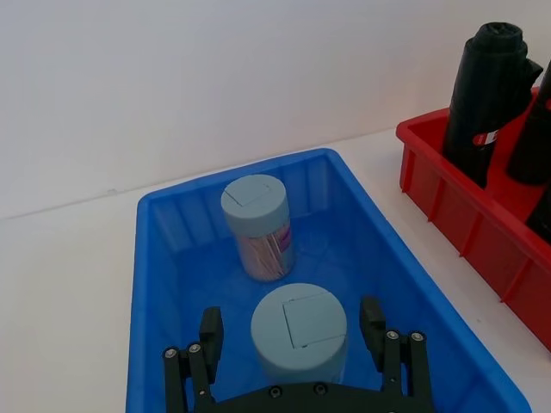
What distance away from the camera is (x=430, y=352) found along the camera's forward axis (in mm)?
194

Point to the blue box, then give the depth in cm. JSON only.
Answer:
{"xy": [156, 259], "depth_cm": 24.8}

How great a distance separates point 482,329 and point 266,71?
298 mm

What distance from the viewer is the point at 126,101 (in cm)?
33.0

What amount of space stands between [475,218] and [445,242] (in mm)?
55

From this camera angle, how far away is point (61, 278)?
0.32 m

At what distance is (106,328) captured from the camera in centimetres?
27.8

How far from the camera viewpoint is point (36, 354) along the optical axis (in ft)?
0.87

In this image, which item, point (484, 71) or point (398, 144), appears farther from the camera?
point (398, 144)

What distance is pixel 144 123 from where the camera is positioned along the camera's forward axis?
0.35 metres

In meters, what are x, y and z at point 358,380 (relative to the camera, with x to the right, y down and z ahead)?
(0.055, 0.120, 0.225)

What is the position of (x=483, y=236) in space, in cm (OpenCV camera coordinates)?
(15.7, 2.6, 25.6)

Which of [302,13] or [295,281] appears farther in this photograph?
[302,13]

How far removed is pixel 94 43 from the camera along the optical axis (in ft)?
0.96

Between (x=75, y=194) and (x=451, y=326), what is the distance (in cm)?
38.4

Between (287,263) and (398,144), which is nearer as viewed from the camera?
(287,263)

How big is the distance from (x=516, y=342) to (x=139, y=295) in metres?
0.26

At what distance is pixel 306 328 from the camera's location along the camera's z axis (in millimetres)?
161
